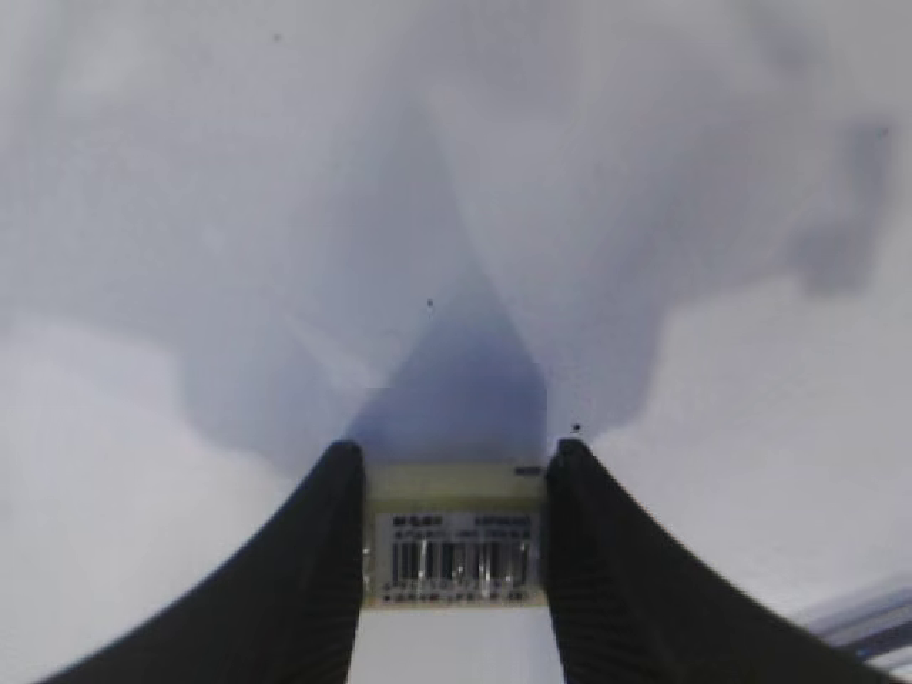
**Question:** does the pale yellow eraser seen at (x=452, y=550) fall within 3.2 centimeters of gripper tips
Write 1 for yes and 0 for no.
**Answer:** 1

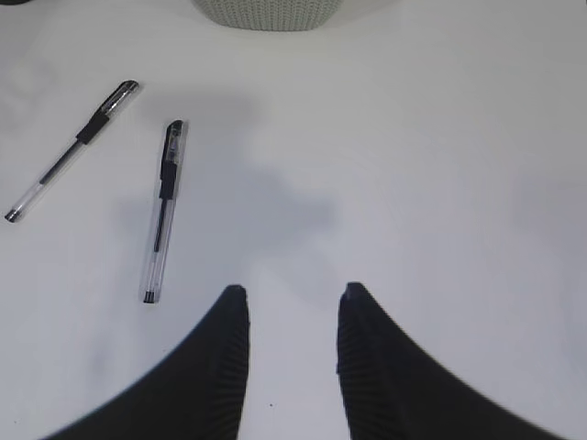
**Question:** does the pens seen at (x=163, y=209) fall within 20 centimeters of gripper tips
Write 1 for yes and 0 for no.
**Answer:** 0

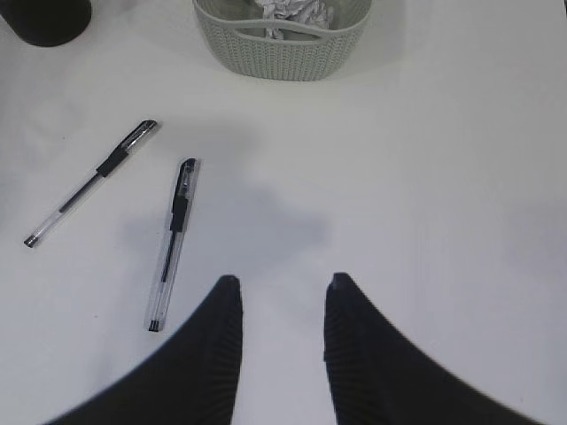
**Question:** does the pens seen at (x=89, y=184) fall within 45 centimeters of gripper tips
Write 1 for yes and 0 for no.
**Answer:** 1

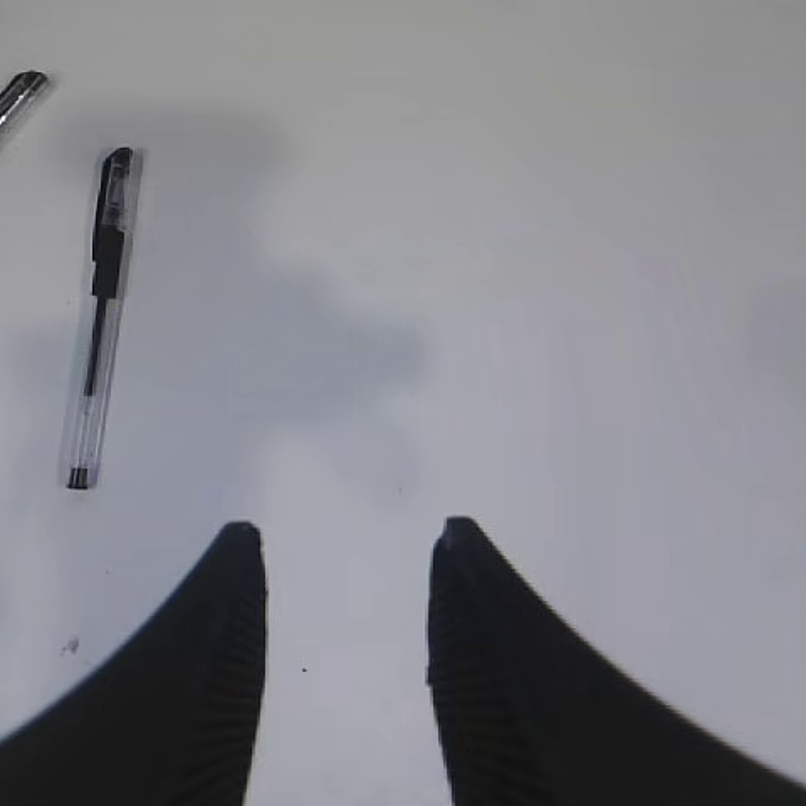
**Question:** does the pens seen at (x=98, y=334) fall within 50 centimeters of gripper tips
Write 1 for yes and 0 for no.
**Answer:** 1

